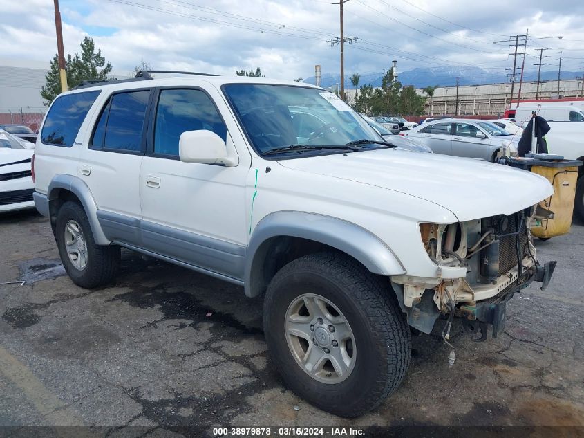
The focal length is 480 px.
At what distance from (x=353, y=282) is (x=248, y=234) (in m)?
0.87

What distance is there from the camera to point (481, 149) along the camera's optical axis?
14.0 m

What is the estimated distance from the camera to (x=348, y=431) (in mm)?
2695

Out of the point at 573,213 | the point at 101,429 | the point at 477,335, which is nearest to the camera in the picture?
the point at 101,429

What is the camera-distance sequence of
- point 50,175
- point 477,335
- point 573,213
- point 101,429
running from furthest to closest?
point 573,213 > point 50,175 > point 477,335 > point 101,429

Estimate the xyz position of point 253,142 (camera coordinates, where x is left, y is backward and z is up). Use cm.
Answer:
(26, -321, 52)

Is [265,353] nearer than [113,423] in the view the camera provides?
No

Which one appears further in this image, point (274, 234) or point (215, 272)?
point (215, 272)

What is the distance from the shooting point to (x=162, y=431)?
2.69 metres

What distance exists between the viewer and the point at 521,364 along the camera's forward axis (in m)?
3.40

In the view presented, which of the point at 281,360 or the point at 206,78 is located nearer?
the point at 281,360

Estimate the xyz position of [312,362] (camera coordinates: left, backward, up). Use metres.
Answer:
(-0.12, -2.91, -0.87)

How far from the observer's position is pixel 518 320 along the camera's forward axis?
4.10 meters

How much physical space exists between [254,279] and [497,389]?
1.73 m

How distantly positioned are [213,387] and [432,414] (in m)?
1.38

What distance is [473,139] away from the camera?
14281mm

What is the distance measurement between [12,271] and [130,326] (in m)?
2.53

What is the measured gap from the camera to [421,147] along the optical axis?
10.1 metres

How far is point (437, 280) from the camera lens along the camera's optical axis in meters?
2.38

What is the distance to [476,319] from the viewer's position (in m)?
2.60

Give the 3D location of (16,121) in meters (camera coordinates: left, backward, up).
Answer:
(22.27, -38.62, 7.87)

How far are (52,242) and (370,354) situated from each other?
598 centimetres

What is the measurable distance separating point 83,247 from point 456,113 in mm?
58443
